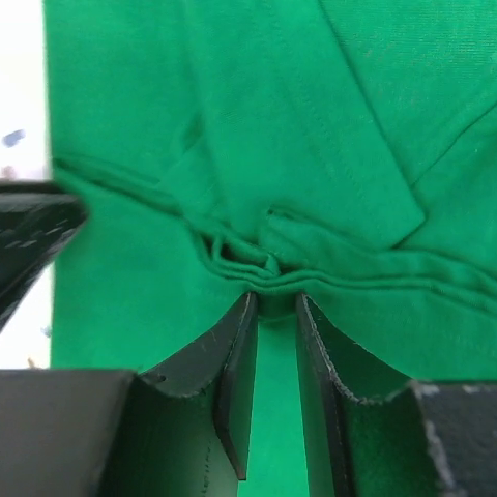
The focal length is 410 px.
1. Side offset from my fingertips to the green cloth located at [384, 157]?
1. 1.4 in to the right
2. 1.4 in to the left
1.
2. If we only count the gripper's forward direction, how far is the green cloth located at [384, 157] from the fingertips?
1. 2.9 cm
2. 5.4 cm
1.
